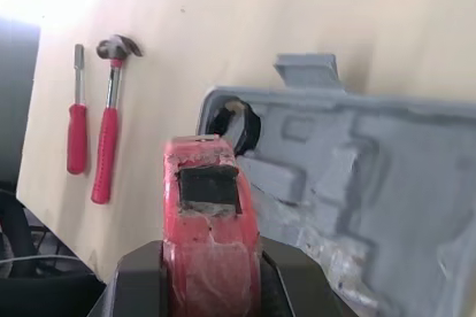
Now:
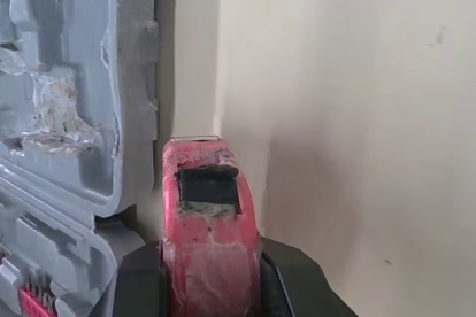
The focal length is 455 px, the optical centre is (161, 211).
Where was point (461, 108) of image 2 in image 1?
out of view
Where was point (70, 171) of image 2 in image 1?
out of view
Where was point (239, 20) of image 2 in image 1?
out of view
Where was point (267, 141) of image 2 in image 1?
out of view
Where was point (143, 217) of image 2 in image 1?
out of view
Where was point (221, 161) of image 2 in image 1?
on the gripper
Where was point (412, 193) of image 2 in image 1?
out of view
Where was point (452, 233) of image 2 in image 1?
out of view
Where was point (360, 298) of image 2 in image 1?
out of view
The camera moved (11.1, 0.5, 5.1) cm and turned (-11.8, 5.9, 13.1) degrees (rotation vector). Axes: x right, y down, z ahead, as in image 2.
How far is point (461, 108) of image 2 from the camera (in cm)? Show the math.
Same point in image 1: out of view, so can't triangulate
Estimated depth ≈ 8.9 cm
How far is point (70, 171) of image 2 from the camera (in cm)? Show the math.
Same point in image 1: out of view, so can't triangulate
Estimated depth ≈ 18.3 cm
